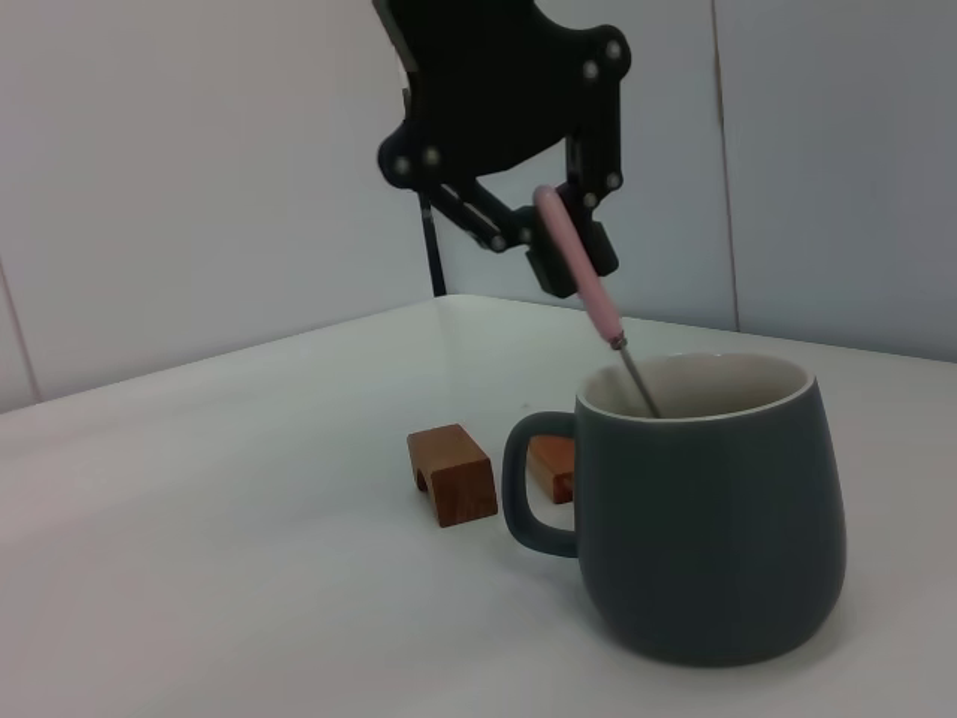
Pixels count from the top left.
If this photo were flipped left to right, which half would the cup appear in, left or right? left
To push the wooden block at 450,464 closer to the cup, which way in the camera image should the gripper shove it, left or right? right
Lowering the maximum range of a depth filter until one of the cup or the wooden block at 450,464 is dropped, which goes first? the wooden block
